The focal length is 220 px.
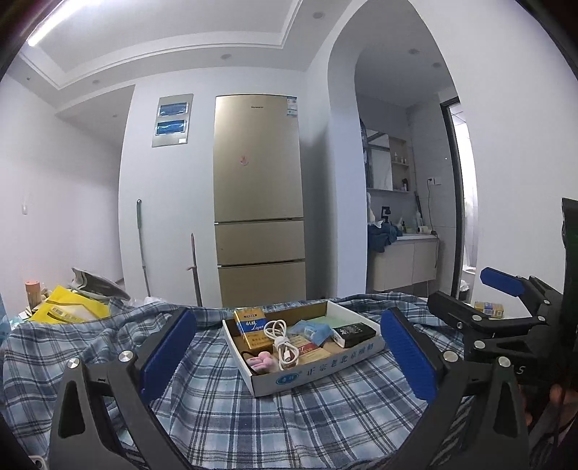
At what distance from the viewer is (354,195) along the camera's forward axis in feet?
4.77

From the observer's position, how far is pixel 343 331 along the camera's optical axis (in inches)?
13.36

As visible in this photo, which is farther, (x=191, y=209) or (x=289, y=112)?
(x=191, y=209)

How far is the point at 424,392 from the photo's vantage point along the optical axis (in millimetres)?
60

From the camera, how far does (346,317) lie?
1.405 feet

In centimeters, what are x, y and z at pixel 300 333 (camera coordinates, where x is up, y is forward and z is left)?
(-15.6, 36.6, -2.0)

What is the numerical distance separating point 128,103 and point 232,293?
2420mm

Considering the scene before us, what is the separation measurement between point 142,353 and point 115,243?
3733 mm

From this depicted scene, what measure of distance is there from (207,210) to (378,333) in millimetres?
1578

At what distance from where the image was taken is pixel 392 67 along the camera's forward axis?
1330 mm

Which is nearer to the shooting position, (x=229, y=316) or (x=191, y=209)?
(x=229, y=316)

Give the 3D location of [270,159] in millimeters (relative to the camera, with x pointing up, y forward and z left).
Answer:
(495, 1237, 108)

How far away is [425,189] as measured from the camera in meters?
1.95

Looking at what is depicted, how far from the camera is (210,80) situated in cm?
151.6

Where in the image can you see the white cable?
[284, 342]

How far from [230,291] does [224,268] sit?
147mm

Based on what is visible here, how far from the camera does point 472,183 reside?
1668mm
